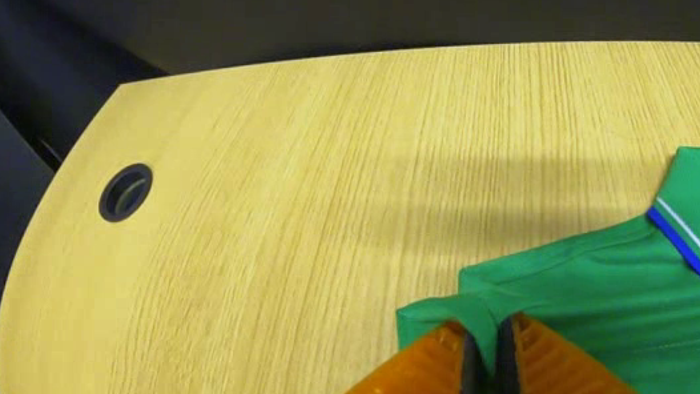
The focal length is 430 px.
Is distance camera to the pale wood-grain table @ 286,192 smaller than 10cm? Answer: No.
